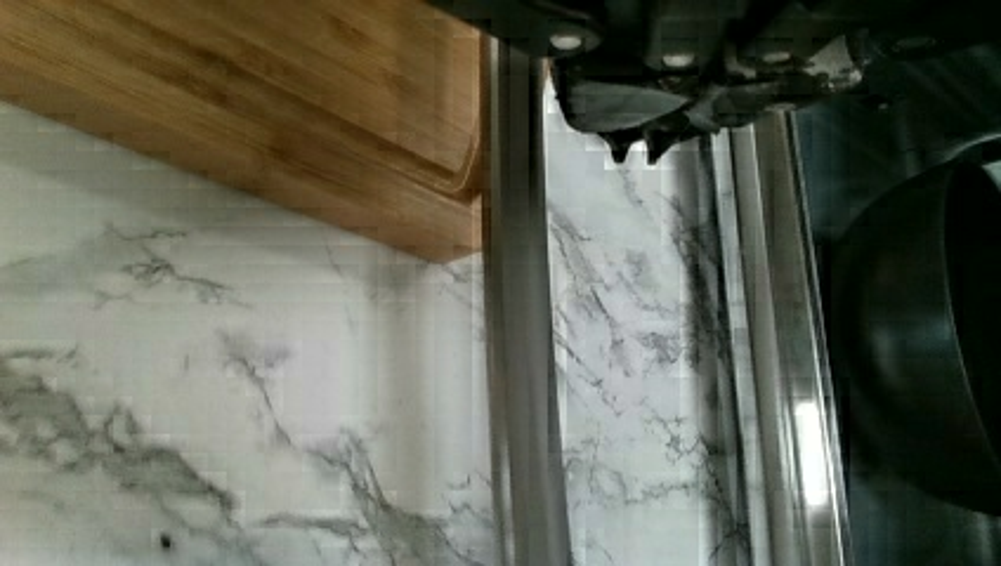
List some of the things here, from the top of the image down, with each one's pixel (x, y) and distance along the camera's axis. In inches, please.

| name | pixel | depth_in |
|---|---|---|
| wooden cutting board | [367, 116] | 8.4 |
| black stove | [907, 119] | 18.2 |
| black pan | [917, 281] | 11.6 |
| gray metal strip | [782, 380] | 12.1 |

